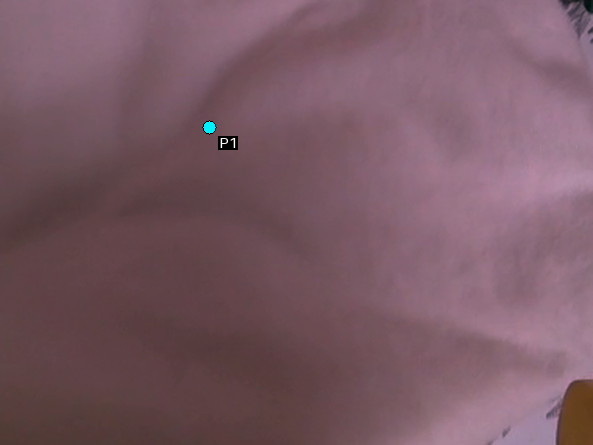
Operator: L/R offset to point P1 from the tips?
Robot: left by 0.012 meters
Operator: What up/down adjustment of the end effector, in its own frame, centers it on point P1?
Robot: up by 0.014 meters
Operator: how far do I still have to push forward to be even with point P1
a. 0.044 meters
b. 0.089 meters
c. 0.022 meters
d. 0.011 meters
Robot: b.
